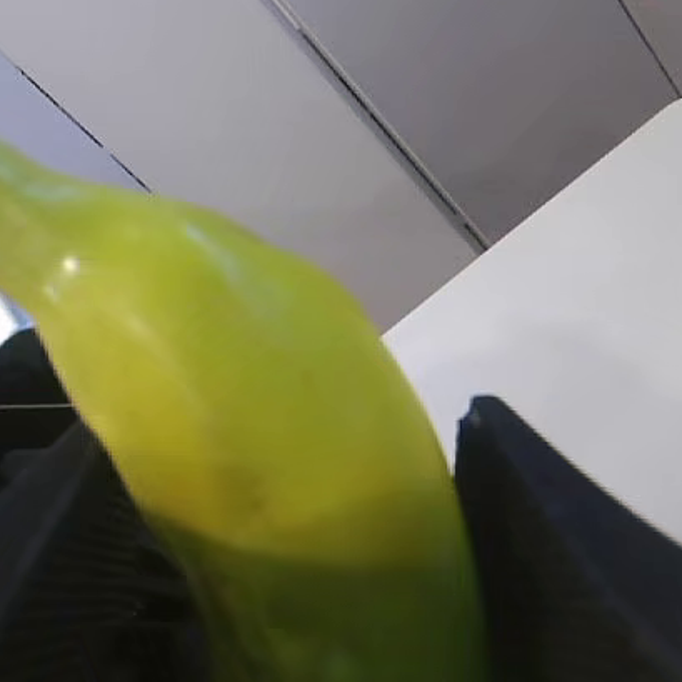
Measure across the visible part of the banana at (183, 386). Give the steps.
True size ≈ 3.4 cm
Edges: (106, 449), (322, 273)
Size in the image = sqrt((322 - 106)^2 + (449 - 273)^2) = 279 px
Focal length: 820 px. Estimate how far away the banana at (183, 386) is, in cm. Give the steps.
Depth = focal length * true size / size in the image = 820 * 3.4 / 279 = 10.0 cm
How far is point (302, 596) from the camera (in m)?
0.094
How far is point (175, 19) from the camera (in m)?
1.172
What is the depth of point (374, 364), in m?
0.101
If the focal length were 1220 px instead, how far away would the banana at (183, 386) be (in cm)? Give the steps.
Depth = focal length * true size / size in the image = 1220 * 3.4 / 279 = 14.9 cm
